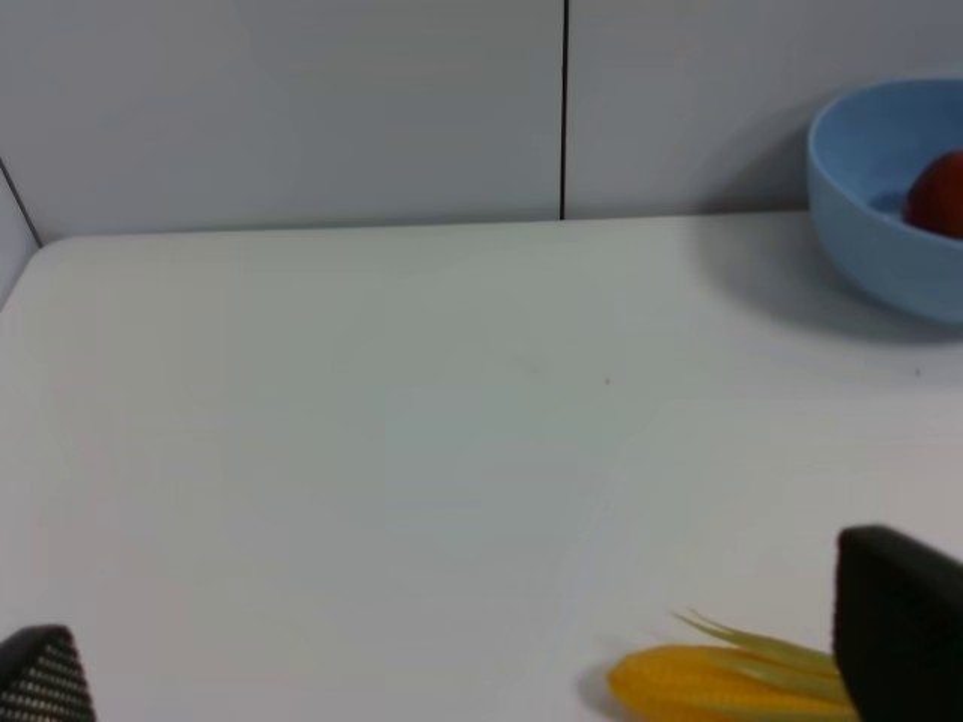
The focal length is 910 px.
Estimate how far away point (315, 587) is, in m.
0.49
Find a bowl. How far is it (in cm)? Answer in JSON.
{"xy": [874, 139], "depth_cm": 66.1}
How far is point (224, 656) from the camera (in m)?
0.46
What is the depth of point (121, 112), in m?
0.66
